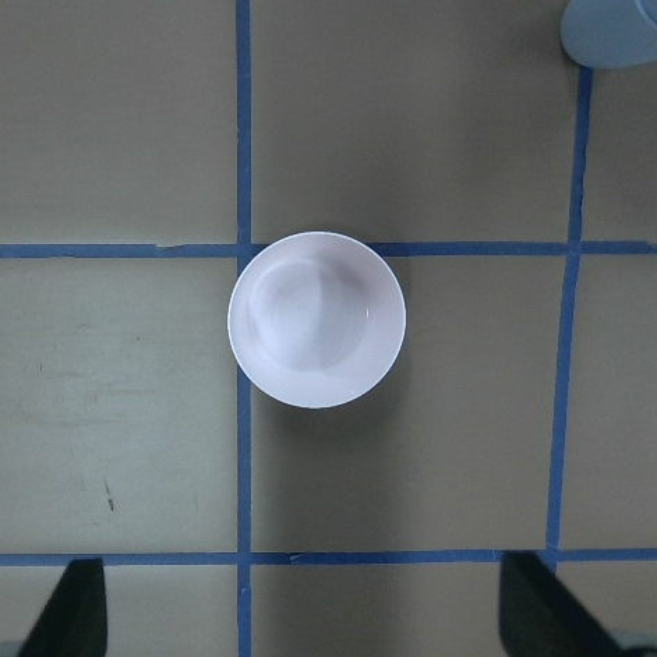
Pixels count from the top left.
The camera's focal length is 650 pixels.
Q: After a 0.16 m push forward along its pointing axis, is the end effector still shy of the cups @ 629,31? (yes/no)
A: yes
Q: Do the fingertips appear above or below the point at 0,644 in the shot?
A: above
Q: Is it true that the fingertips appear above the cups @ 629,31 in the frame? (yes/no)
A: no
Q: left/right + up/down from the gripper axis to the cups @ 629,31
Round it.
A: right by 22 cm, then up by 22 cm
